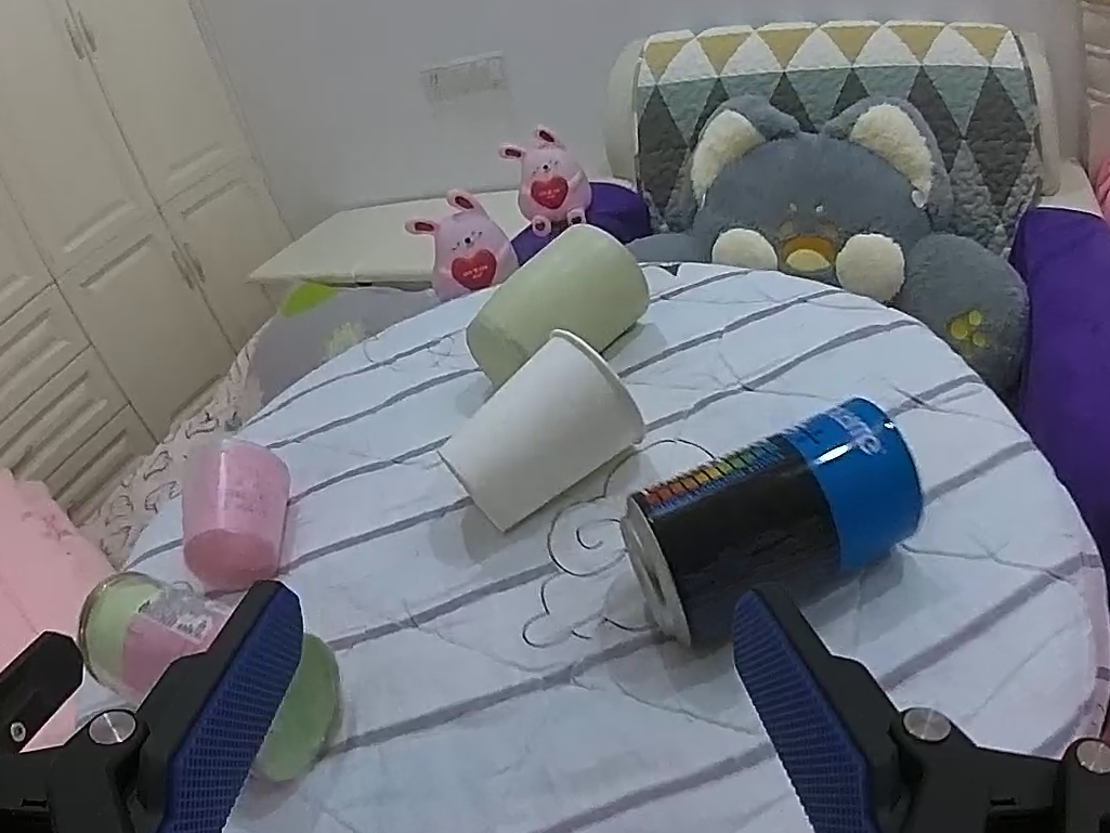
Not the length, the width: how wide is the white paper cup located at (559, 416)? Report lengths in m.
about 0.060 metres
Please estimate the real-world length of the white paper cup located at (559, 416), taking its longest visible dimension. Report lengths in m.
about 0.089 metres
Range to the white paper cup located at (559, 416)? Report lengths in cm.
about 31.6 centimetres
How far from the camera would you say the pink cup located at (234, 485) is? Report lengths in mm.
about 353 millimetres
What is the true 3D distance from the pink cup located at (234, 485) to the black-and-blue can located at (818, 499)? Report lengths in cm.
about 29.8 centimetres
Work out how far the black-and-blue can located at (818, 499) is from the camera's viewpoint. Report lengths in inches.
about 8.8 inches
